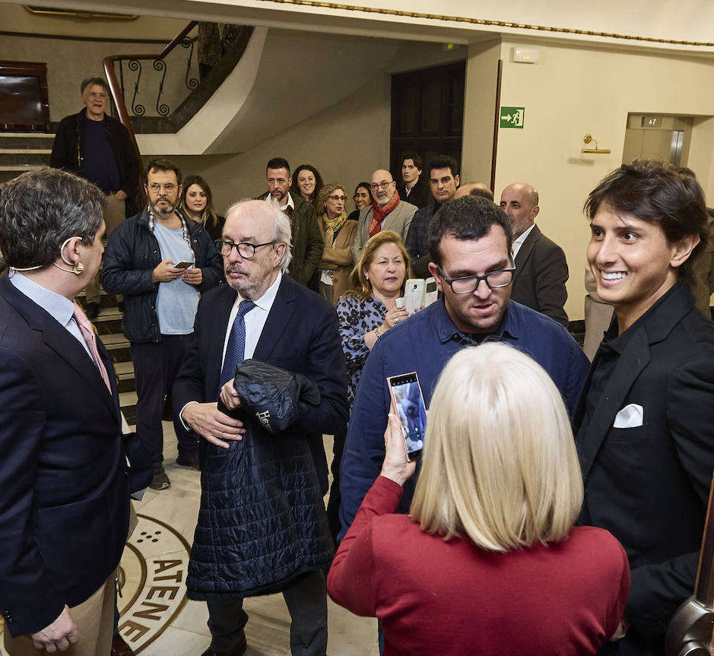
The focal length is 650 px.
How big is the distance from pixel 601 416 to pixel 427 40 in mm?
6002

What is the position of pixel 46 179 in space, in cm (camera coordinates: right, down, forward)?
(-80, -38, 165)

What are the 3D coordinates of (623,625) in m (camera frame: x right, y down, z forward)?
(0.57, 0.64, 1.41)

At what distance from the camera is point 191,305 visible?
4.00 meters

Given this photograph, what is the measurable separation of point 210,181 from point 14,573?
29.7 feet

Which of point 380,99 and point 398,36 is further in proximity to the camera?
point 380,99

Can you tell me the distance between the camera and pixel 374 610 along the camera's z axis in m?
1.13

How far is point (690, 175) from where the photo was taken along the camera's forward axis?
1.67 meters

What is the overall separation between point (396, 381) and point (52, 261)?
940mm

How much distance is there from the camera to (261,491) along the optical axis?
6.77 ft

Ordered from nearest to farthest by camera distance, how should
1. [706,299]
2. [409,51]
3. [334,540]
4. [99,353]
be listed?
[99,353]
[334,540]
[706,299]
[409,51]

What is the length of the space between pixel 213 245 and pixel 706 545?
11.6ft

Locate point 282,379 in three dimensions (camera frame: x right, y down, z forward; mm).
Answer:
(-228, 159, 1950)

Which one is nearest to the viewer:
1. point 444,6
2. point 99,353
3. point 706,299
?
point 99,353

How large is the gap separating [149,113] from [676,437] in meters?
9.94

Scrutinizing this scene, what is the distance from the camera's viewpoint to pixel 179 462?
14.4 ft

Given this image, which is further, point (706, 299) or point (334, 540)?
point (706, 299)

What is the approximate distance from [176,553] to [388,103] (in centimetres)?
747

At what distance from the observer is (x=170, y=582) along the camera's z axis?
10.0ft

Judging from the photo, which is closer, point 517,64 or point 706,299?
point 706,299

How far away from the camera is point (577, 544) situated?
1107 mm

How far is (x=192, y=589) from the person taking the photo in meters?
2.08

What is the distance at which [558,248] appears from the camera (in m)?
3.78
